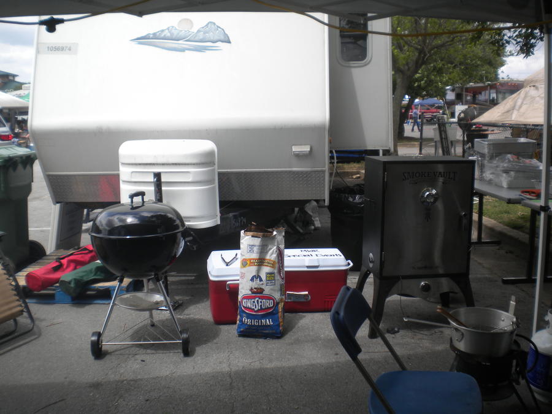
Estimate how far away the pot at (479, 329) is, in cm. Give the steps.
Edge pixels: (451, 332), (516, 332)
Actual size ≈ 30.6 cm
Size in pixels = 516 - 451 = 65 px
Focal length ≈ 560 px
Depth = focal length * actual size / size in pixels = 560 * 30.6 / 65 = 263.6 cm
